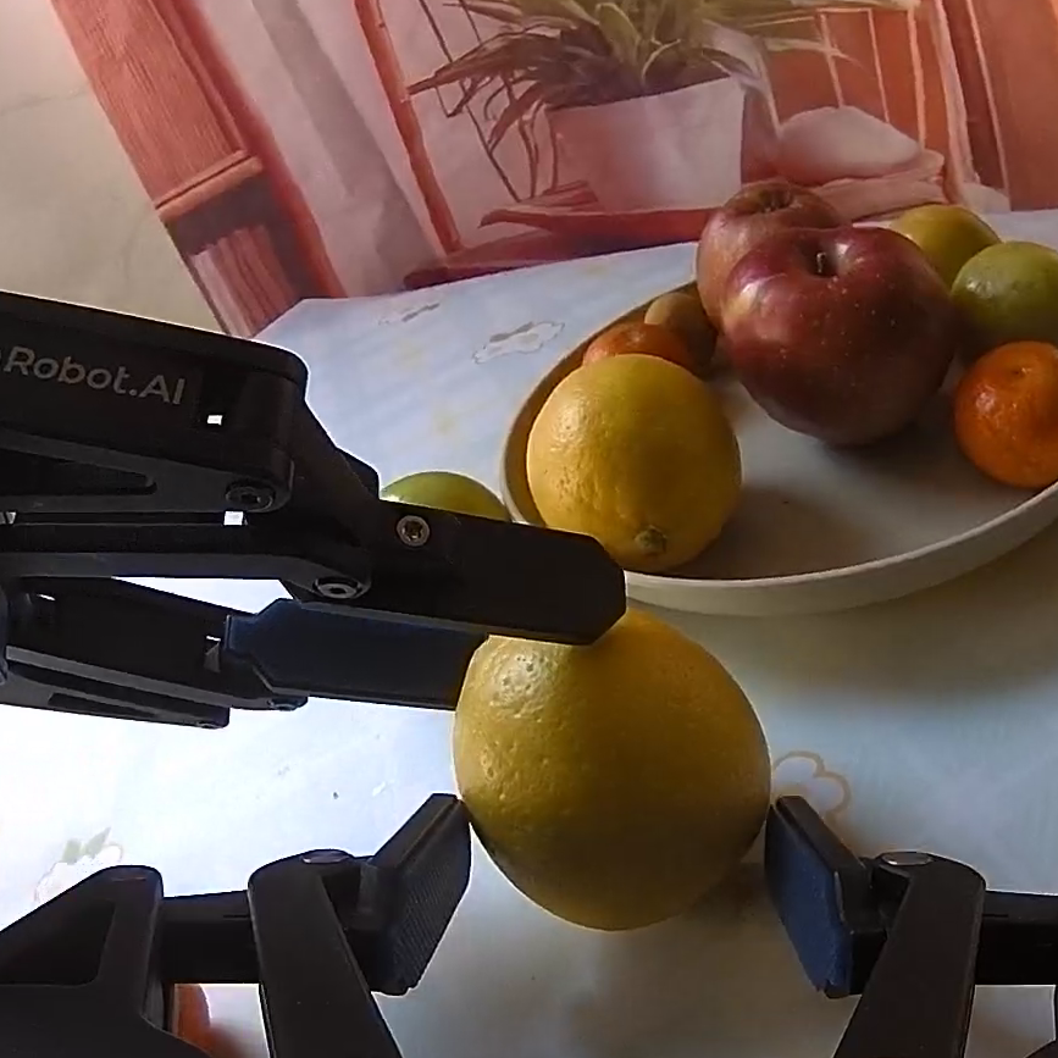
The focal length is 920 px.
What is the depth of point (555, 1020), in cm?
16.4
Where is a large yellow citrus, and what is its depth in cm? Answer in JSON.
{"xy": [611, 771], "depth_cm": 12.5}
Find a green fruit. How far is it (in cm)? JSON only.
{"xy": [1018, 287], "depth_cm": 22.5}
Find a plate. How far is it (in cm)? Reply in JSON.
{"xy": [829, 529], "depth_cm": 23.8}
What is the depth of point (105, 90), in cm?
64.6
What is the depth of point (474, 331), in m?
0.453
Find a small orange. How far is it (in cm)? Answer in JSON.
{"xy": [1025, 402], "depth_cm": 20.3}
